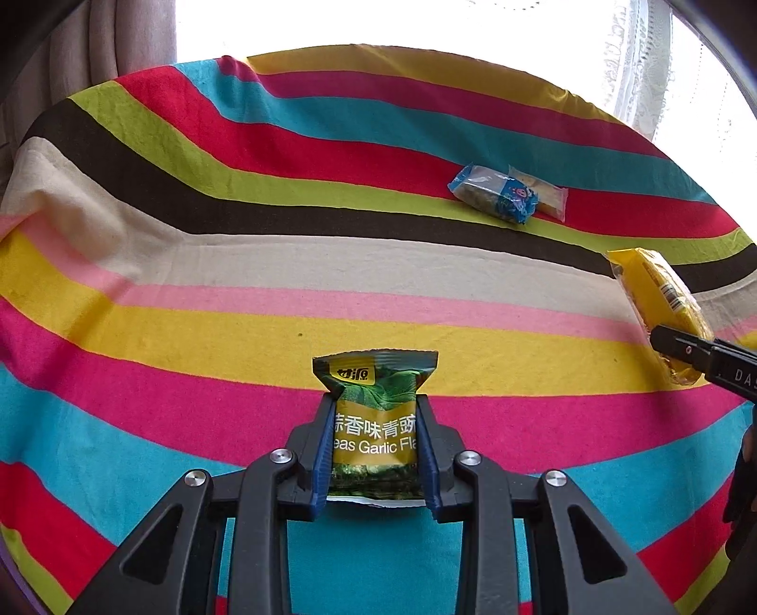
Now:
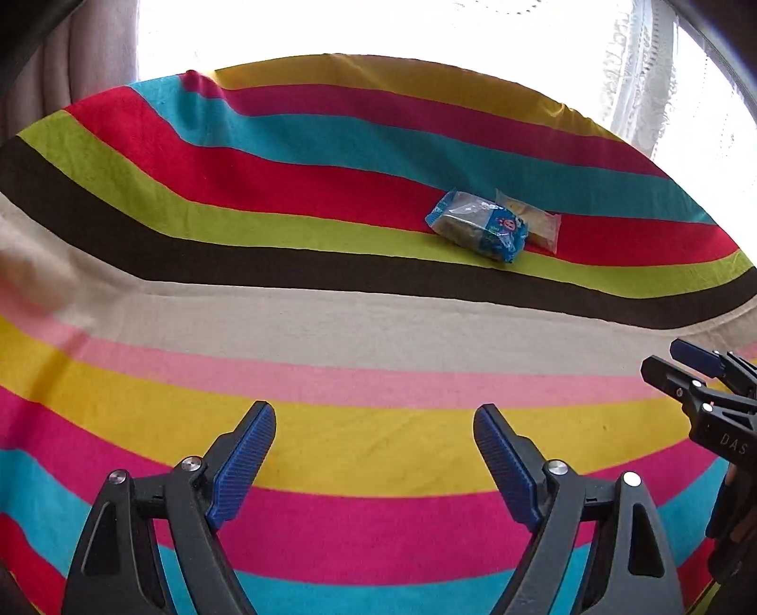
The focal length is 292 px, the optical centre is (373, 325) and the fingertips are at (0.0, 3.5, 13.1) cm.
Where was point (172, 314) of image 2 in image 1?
[220, 259]
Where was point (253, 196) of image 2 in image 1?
[292, 165]
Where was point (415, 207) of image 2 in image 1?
[437, 177]
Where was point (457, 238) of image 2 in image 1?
[476, 203]
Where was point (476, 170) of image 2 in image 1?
[491, 148]
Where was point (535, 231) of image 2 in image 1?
[545, 201]
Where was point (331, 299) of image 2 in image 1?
[370, 244]
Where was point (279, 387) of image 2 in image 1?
[329, 308]
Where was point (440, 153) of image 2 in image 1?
[459, 132]
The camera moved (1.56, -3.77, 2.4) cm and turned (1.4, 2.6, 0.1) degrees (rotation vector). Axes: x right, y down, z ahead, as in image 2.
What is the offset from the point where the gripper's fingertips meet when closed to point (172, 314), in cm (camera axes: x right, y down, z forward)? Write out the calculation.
In image 1: (220, 259)
Lens distortion: too large to triangulate
Depth by eye ≈ 16.7 cm
Right of the camera ≈ -13.8 cm
Down from the camera ≈ -0.7 cm
Offset = (right, down, depth) − fingertips = (-13.8, -0.7, 16.7) − (0.0, 3.5, 13.1) = (-13.8, -4.2, 3.6) cm
Would the fingertips close on that exact spot? no
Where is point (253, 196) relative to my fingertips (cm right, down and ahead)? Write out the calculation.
In image 1: (292, 165)
Lens distortion: too large to triangulate
Depth by eye ≈ 23.6 cm
Right of the camera ≈ -11.1 cm
Down from the camera ≈ -12.0 cm
Offset = (right, down, depth) − fingertips = (-11.1, -12.0, 23.6) − (0.0, 3.5, 13.1) = (-11.1, -15.5, 10.5) cm
Would the fingertips close on that exact spot? no
